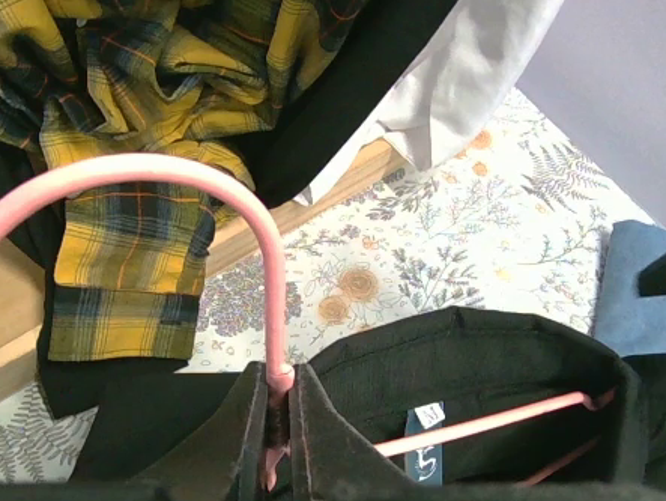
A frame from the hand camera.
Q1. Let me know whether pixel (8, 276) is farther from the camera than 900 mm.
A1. No.

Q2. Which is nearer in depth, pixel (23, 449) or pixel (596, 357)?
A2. Pixel (596, 357).

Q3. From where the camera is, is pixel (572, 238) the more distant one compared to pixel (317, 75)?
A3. Yes.

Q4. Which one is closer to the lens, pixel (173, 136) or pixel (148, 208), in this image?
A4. Pixel (148, 208).

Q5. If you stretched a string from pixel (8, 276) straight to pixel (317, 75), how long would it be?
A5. About 315 mm.

